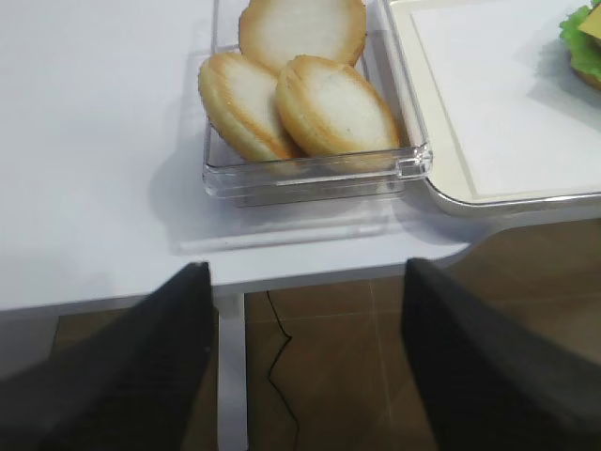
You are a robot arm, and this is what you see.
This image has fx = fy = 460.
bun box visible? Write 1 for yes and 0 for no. 1
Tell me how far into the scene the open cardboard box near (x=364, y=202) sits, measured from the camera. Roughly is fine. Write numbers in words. open cardboard box not found
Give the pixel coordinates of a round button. not in frame
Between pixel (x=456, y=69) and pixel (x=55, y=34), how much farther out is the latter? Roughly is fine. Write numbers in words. fifty-eight millimetres
